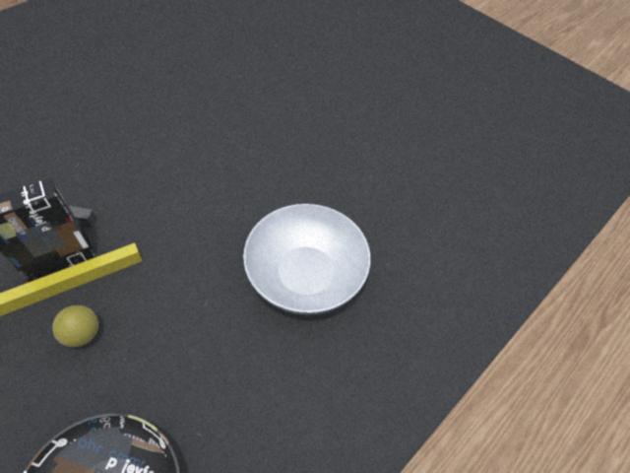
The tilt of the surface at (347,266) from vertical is 60 deg.
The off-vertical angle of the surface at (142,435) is 42 deg.
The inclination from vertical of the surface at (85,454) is 54 deg.
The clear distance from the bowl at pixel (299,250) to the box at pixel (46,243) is 16.6 centimetres.
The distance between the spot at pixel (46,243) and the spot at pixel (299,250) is 26.0 centimetres.
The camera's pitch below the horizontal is 56 deg.
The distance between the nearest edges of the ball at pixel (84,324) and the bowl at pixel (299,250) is 15.1 centimetres.
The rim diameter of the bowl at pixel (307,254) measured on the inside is 13.0 centimetres.
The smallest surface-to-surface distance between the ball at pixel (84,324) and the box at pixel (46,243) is 6.3 centimetres.
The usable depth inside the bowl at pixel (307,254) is 3.3 centimetres.
